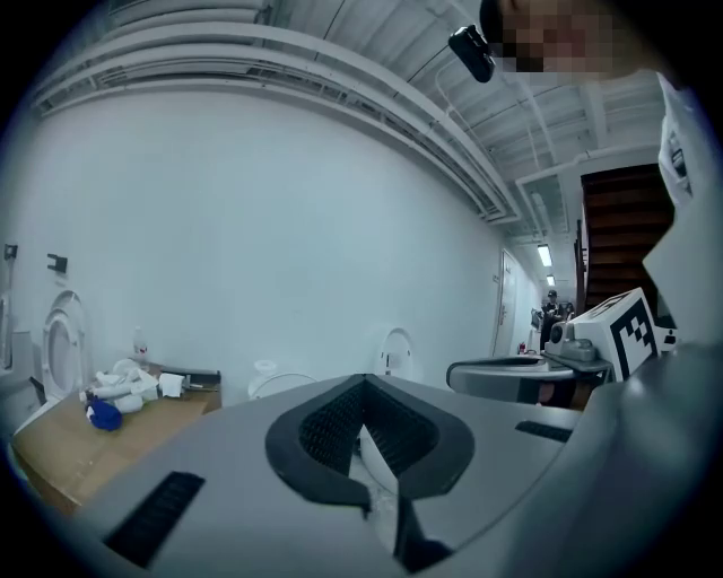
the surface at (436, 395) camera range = 0.08 m
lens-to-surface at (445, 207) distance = 1.61 m
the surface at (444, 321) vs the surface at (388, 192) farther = the surface at (444, 321)
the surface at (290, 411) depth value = 0.06 m
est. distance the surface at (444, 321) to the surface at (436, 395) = 1.63 m
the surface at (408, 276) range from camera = 1.31 m
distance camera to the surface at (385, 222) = 1.22 m
